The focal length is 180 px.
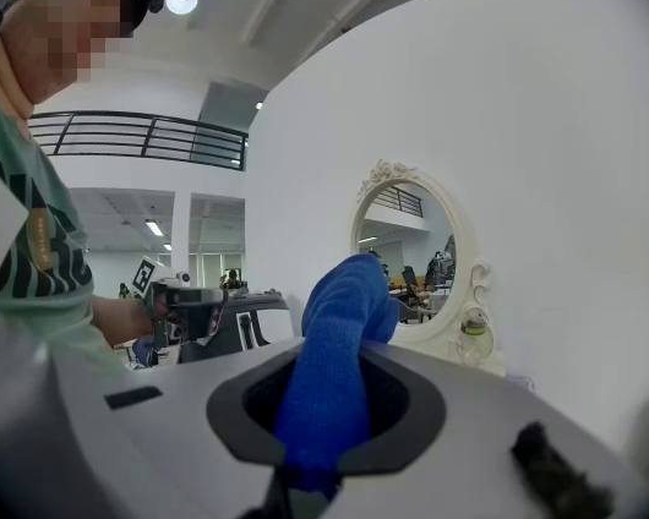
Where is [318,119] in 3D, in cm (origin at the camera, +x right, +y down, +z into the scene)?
(-4.4, -96.7, 108.4)

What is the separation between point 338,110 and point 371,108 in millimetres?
288

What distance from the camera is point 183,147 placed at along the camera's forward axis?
2.417m

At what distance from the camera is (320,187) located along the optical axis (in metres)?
1.078

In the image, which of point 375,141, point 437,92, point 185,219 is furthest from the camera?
point 185,219

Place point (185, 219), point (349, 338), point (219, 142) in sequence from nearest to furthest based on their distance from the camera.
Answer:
point (349, 338) < point (185, 219) < point (219, 142)

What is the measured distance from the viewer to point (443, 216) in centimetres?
55.2

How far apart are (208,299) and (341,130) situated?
1.067 m

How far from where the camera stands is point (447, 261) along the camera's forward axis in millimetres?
550

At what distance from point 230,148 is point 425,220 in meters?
3.451

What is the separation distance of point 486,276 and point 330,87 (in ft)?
4.671

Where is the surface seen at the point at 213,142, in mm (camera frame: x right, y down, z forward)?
(-1954, -2011, 2617)

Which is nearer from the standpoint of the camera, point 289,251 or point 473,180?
point 473,180

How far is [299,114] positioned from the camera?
4.296 feet

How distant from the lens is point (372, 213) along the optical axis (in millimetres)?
809

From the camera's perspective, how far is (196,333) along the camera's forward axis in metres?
0.279

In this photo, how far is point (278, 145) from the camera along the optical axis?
1.618 m

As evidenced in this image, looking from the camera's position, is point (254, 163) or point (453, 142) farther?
point (254, 163)

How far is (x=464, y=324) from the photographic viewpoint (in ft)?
1.387

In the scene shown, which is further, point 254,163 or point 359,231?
point 254,163

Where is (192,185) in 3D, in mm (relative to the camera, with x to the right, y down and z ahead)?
(-1860, -1016, 2184)

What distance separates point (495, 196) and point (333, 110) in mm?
1039

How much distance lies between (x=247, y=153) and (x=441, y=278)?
10.452ft
